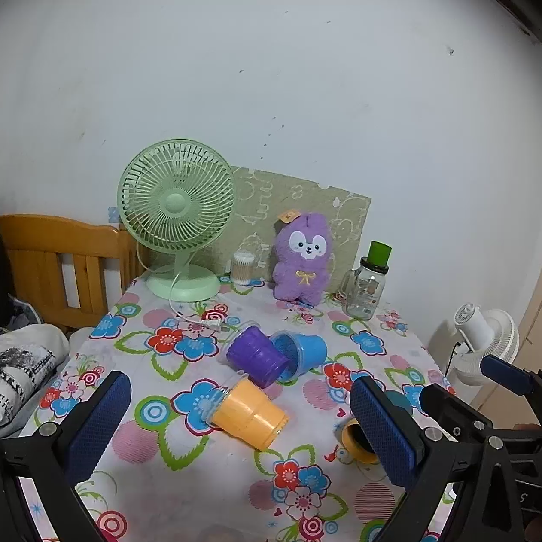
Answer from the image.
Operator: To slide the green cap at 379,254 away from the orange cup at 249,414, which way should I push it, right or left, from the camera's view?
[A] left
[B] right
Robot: [B]
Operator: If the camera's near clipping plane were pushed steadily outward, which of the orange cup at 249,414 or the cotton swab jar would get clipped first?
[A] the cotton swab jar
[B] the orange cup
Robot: [B]
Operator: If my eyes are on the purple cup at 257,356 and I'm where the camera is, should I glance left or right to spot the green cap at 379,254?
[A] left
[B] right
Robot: [B]
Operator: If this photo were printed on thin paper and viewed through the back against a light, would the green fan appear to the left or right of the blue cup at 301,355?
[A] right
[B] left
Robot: [A]
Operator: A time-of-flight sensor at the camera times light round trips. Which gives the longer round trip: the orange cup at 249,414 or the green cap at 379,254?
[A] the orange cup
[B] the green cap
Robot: [B]
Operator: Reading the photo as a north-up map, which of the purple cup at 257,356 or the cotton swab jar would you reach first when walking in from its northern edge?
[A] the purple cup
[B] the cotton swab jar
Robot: [B]
